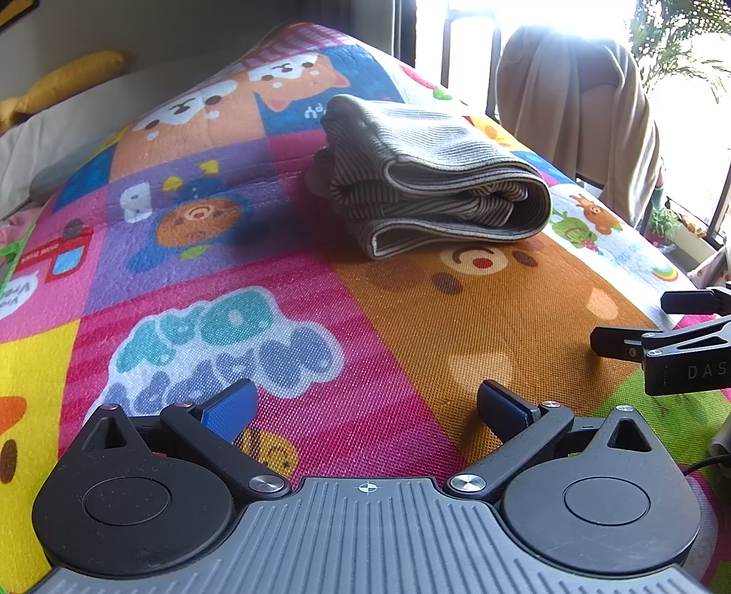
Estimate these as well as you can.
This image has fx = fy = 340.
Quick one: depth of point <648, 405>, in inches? 5.7 inches
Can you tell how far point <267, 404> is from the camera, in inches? 6.0 inches
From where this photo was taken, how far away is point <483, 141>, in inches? 9.3 inches
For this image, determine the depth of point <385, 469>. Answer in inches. 5.1 inches
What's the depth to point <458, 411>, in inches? 5.9 inches
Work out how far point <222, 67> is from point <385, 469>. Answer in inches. 43.0 inches
